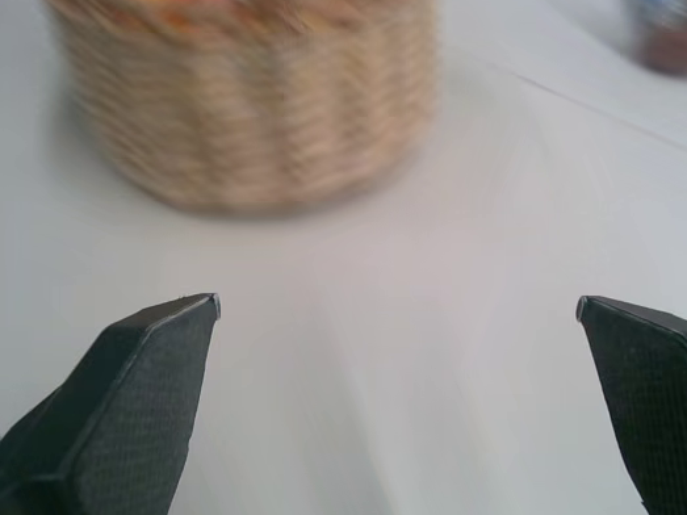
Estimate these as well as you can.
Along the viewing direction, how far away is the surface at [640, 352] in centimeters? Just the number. 7.9
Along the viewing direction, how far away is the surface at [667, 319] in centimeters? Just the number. 7.8
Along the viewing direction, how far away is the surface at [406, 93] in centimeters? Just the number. 24.8
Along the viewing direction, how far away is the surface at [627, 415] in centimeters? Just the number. 8.2
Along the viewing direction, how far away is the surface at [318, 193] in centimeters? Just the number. 24.8
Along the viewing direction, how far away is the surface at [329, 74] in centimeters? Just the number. 21.3
